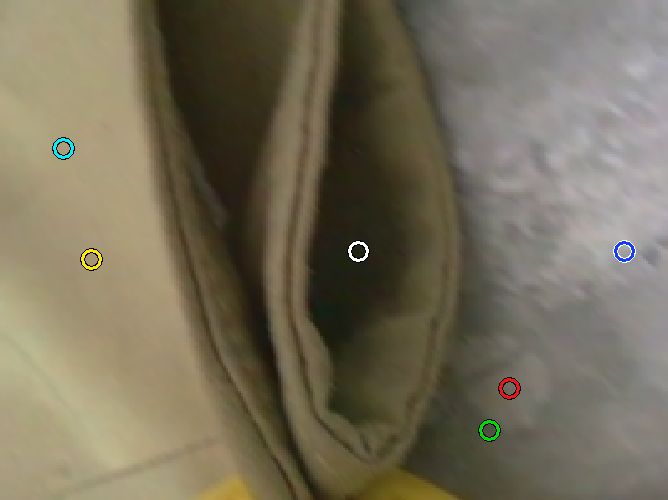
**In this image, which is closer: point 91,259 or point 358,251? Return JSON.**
{"estimate": "point 358,251"}

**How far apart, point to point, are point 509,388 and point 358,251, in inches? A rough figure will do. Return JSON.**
{"estimate_in": 1}

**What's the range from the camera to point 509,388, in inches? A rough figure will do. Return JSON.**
{"estimate_in": 4}

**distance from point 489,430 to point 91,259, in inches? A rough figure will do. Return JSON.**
{"estimate_in": 3}

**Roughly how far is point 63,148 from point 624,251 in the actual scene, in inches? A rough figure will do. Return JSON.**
{"estimate_in": 4}

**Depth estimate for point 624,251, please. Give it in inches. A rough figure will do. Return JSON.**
{"estimate_in": 4}

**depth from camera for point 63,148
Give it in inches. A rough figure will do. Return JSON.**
{"estimate_in": 6}

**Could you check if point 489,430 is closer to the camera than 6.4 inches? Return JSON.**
{"estimate": true}

